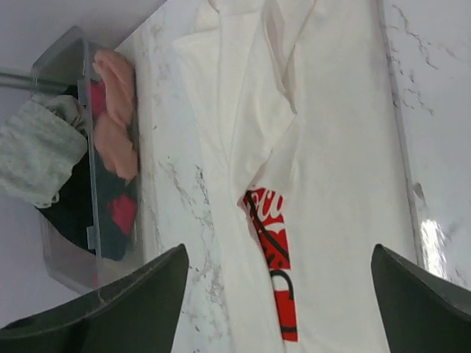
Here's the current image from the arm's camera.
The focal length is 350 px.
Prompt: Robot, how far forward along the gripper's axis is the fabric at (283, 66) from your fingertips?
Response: 268 millimetres in the pointing direction.

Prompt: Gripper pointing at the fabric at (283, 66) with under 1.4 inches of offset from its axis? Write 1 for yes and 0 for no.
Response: 0

